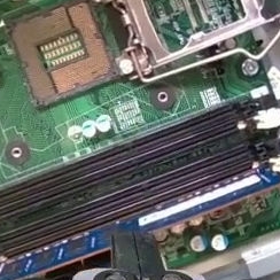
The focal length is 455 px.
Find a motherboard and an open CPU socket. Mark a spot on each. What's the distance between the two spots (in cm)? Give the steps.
Motherboard: pixel (22, 137), depth ≈ 22.0 cm
Open CPU socket: pixel (68, 49), depth ≈ 21.6 cm
Difference in the image plane ≈ 4.7 cm
Depth difference = 22.0 − 21.6 = 0.4 cm
Straight-line distance = √(difference in the image plane² + depth difference²) = √(4.7² + 0.4²) = 4.7 cm
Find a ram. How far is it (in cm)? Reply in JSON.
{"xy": [222, 200], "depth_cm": 18.5}
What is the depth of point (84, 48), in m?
0.215
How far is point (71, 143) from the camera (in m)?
0.220
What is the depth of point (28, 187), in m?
0.216
